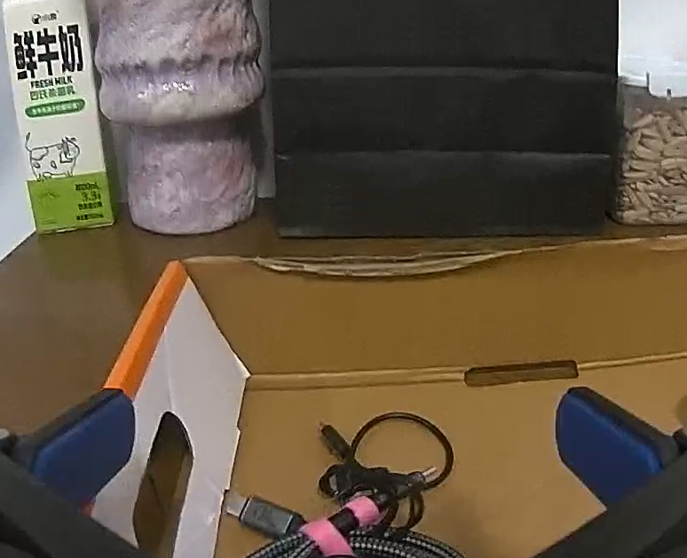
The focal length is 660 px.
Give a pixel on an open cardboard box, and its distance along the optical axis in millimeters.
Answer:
(493,310), 311 millimeters

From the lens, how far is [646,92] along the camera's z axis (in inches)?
17.55

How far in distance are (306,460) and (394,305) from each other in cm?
8.3

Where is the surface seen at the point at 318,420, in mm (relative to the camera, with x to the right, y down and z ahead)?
(-12, 65, 299)

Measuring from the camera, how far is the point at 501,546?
23.0 centimetres

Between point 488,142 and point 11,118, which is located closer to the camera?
point 488,142

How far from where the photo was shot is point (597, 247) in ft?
0.98

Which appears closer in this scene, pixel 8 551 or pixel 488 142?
pixel 8 551

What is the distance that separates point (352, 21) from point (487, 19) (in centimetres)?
9.6

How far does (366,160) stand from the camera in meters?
0.48

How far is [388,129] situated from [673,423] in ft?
0.95

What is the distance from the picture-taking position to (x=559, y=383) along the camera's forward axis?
12.48 inches

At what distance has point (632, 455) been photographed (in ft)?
0.35

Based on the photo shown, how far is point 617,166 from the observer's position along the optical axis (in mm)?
488

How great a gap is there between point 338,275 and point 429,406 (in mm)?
75

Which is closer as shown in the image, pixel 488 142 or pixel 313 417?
pixel 313 417

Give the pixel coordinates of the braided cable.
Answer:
(351, 550)

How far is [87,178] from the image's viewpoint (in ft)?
1.72

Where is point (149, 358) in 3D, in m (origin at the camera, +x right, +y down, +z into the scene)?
(-0.071, 0.030, 0.234)
